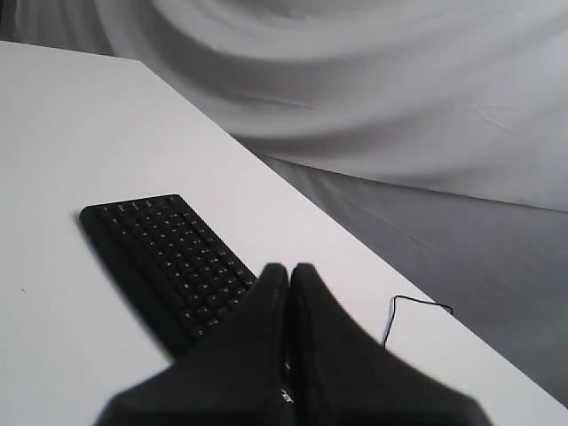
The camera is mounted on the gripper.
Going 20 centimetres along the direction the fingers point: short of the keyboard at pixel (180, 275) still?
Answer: yes
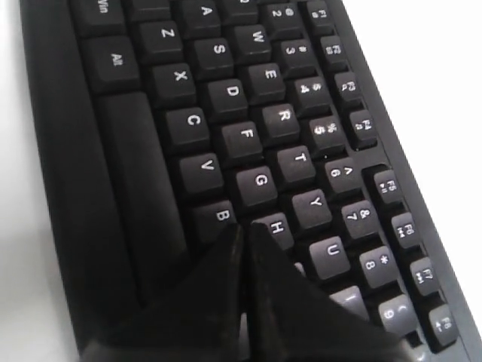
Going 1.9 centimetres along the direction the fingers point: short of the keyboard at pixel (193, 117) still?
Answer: yes
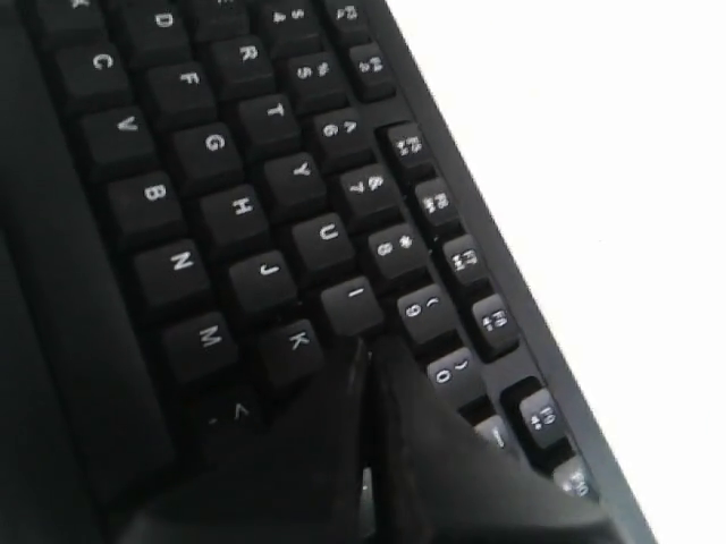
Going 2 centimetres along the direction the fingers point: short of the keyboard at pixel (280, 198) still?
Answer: yes
